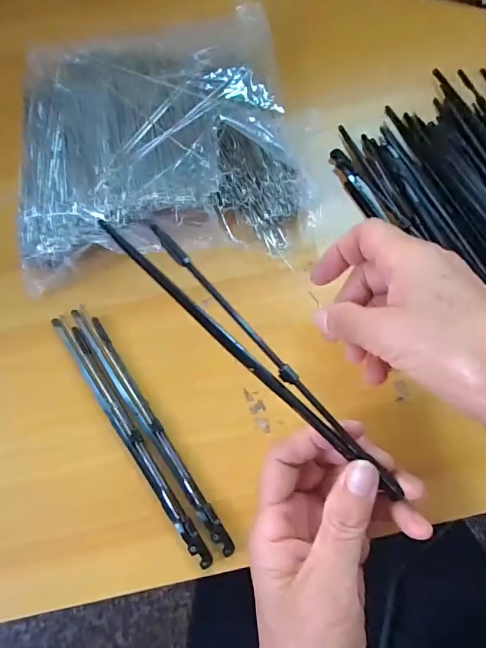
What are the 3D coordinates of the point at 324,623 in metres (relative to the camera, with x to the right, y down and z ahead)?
(0.036, 0.133, 0.180)

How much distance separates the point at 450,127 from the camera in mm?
331

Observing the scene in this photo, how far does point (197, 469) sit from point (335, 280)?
14.2 cm

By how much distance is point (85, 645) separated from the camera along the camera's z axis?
649 millimetres

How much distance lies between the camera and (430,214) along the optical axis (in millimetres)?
302

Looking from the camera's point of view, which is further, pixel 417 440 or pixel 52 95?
pixel 52 95

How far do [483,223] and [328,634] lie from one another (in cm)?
26.7

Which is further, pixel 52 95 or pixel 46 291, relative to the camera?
pixel 52 95

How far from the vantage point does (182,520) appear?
23.8cm

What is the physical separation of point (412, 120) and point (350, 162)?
6.6 centimetres

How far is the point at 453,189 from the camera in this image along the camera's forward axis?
309mm

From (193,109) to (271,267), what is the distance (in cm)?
14.3

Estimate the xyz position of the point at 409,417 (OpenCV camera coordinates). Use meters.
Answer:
(0.105, 0.059, 0.261)

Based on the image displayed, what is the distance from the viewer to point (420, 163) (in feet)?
1.060

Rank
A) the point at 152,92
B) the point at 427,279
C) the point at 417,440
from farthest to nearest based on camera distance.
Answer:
the point at 152,92, the point at 417,440, the point at 427,279

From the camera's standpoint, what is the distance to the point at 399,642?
340 millimetres

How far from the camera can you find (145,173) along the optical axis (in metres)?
0.303

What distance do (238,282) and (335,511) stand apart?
0.159m

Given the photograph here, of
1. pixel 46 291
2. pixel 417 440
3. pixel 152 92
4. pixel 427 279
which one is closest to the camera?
pixel 427 279

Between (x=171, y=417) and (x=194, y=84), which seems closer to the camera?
(x=171, y=417)

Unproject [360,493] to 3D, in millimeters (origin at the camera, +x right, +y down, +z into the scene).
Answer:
(56, 81, 196)

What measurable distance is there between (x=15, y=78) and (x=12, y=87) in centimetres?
1.2

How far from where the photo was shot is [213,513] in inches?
9.44
